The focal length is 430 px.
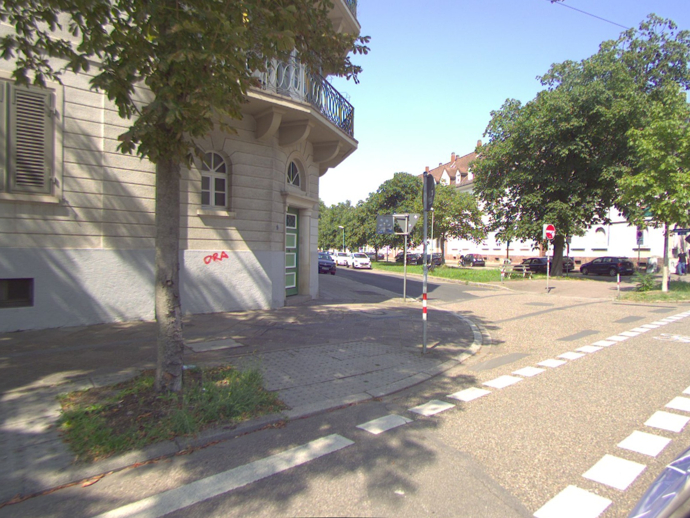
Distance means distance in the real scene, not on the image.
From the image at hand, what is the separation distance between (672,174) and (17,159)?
19.6m

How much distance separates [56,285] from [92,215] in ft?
4.15

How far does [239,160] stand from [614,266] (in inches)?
1235

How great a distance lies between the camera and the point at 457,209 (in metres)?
33.3

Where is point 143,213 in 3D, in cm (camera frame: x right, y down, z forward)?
(-376, -81, 791)

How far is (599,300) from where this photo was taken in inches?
570

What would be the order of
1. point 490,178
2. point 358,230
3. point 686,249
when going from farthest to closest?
point 358,230 → point 686,249 → point 490,178

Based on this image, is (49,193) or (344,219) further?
(344,219)

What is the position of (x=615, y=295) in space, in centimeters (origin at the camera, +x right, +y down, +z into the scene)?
(1017, 131, 1632)

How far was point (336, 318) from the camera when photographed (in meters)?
9.39

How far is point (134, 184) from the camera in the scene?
7767 mm

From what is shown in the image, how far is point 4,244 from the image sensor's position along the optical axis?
659 centimetres

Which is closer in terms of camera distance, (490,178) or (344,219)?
(490,178)

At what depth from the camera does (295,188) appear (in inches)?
438

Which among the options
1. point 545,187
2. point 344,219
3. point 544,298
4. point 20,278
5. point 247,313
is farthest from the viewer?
point 344,219

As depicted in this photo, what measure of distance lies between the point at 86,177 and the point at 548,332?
9113 millimetres

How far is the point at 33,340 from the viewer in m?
6.16

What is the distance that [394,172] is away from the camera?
41.9 m

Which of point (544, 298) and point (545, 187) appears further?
point (545, 187)

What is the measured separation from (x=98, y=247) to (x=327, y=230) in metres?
59.4

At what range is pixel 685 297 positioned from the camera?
15.2 m

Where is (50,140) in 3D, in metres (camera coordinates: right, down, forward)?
(-4.83, -1.87, 6.91)

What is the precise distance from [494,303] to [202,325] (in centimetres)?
935
